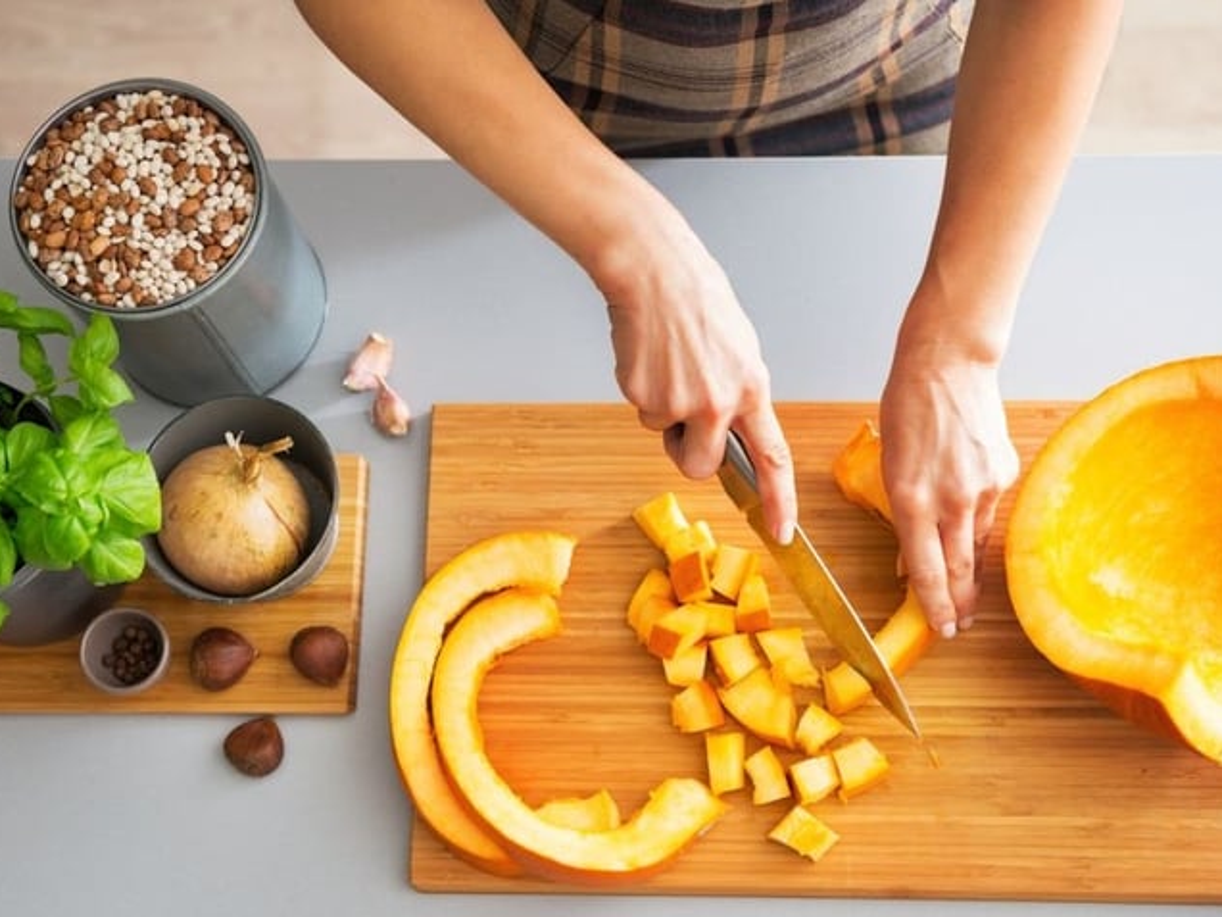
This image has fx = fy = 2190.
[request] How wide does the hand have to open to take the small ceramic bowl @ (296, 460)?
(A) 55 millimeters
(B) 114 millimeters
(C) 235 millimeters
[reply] B
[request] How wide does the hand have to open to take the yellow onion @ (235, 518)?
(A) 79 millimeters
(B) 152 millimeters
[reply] A
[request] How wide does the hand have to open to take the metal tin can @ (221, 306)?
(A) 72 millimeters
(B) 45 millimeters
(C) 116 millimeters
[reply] C
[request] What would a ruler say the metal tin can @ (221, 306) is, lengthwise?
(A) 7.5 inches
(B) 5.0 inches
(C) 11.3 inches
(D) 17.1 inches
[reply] A
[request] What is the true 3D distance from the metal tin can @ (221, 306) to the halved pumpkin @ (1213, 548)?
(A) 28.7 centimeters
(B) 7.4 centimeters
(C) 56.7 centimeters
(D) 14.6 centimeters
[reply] C
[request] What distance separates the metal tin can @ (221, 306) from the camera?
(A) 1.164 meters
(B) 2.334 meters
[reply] A
